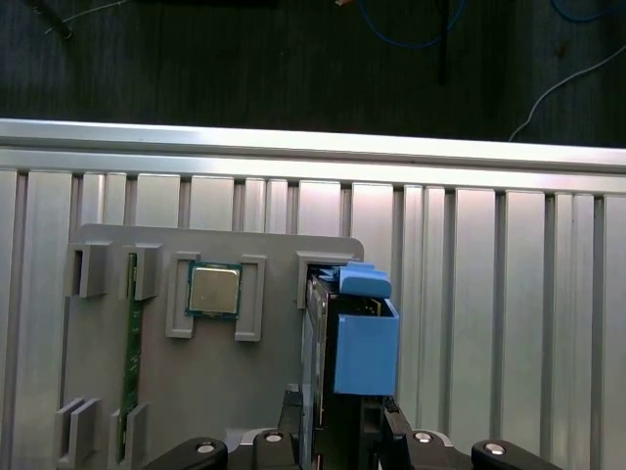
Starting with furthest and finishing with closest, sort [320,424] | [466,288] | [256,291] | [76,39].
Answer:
[76,39]
[466,288]
[256,291]
[320,424]

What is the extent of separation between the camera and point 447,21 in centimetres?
107.0

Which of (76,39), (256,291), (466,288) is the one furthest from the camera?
(76,39)

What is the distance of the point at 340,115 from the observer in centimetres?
108.2

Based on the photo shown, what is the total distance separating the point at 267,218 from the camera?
0.938 ft

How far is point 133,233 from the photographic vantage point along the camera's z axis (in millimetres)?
273

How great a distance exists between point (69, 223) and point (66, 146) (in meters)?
0.058

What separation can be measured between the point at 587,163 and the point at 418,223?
0.143 m

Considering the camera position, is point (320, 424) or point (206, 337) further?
point (206, 337)

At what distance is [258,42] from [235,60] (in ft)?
0.275

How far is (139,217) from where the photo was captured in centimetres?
27.9

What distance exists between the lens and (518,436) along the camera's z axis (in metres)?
0.290

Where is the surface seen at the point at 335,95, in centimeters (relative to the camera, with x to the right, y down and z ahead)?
(6.4, -40.4, 108.6)

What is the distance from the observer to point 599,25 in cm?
114.6

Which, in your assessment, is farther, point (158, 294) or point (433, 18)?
point (433, 18)

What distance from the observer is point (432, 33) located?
111.5 cm

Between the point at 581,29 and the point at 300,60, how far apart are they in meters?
0.847

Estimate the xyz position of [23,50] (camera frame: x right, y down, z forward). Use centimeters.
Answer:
(-80.8, -52.7, 106.9)

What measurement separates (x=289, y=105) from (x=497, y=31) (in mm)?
658

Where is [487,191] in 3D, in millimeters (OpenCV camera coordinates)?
(134, -37, 295)

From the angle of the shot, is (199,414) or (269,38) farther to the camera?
(269,38)

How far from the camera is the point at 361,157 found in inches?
11.52

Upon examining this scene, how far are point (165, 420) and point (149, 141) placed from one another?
200 mm
